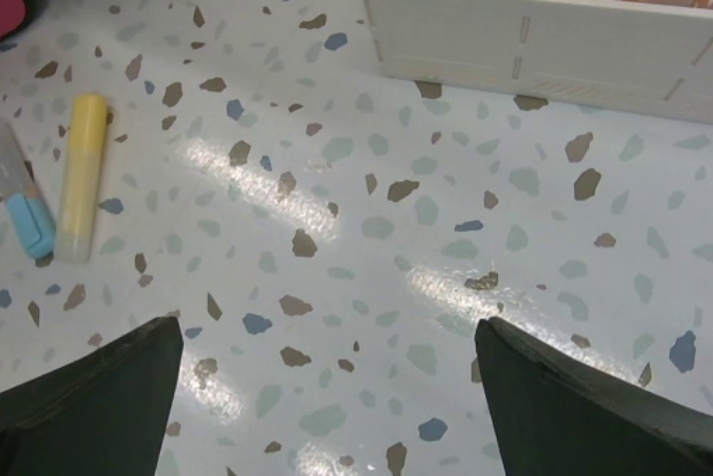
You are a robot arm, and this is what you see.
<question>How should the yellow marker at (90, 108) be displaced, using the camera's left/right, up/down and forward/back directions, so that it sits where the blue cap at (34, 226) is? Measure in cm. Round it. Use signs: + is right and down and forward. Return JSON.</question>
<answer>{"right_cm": -4, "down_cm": 8, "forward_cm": -1}</answer>
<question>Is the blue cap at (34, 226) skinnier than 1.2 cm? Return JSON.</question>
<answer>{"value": false}</answer>
